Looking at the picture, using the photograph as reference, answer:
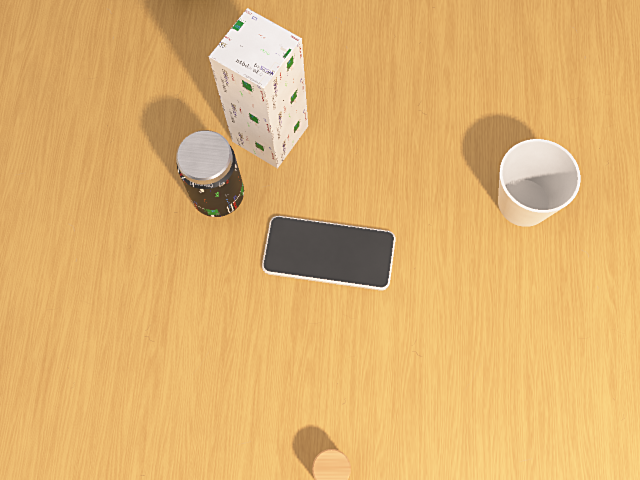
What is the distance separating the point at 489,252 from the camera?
955mm

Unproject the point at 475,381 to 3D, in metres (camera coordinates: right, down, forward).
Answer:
(0.175, 0.159, 0.906)

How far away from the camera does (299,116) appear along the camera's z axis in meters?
0.960

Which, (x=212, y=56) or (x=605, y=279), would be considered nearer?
(x=212, y=56)

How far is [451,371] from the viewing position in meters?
0.910

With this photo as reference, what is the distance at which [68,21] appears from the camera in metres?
1.072

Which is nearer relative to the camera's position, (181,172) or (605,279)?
(181,172)

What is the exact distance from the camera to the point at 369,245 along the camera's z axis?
95.2 centimetres

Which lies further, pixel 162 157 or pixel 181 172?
pixel 162 157

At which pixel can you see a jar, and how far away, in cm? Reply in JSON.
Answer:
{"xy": [210, 173], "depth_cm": 87.1}

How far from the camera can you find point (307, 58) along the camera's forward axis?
104.6 cm

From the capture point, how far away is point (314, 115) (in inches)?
40.11

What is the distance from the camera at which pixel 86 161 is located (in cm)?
100.4

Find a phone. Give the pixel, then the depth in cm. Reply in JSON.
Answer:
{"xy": [329, 253], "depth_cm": 95.0}

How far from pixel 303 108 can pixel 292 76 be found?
9.6 cm

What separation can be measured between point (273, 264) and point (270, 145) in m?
0.139

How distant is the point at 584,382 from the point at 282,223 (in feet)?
1.282

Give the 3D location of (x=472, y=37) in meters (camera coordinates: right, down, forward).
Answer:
(0.199, -0.265, 1.051)

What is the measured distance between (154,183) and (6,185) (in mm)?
184
